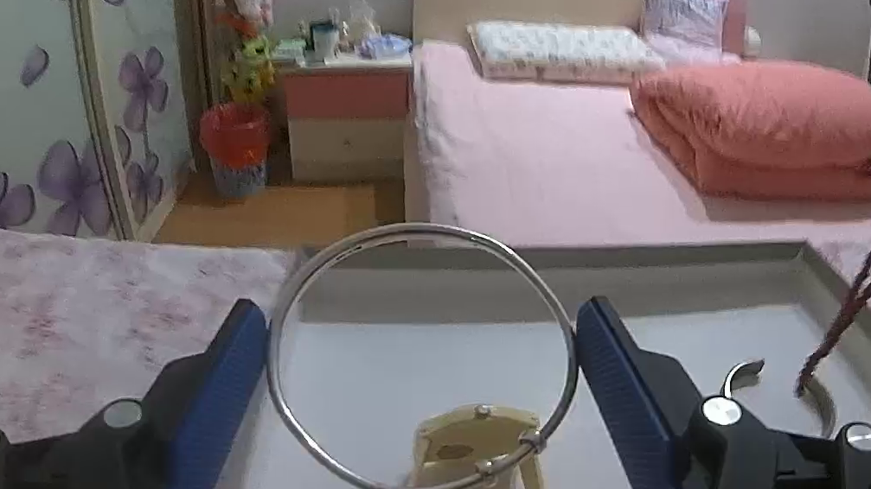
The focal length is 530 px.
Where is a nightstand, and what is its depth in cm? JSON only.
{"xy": [346, 108], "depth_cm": 184.7}
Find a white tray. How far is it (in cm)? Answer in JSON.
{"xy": [399, 338], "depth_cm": 26.3}
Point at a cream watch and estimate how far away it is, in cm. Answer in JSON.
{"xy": [461, 440], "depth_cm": 17.3}
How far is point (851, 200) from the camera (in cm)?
102.5
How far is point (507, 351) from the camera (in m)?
0.255
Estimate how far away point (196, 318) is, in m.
0.268
